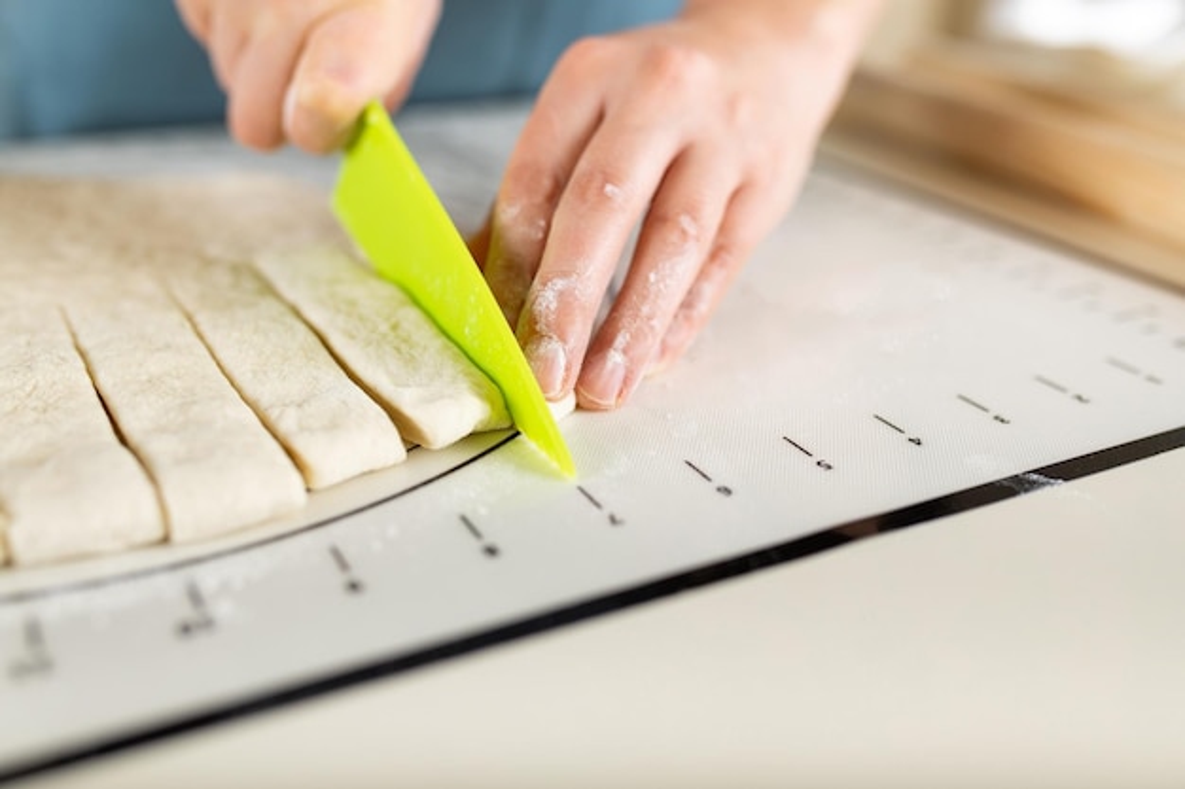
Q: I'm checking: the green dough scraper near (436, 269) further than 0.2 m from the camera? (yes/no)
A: Yes
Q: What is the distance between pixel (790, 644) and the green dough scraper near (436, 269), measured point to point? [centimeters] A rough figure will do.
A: They're about 14 cm apart.
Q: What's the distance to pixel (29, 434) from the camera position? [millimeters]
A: Roughly 351 mm.
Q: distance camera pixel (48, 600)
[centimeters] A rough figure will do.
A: 32 cm, roughly.
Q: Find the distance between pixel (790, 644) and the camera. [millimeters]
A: Depth: 327 mm.
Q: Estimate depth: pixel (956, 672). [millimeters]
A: Depth: 325 mm.
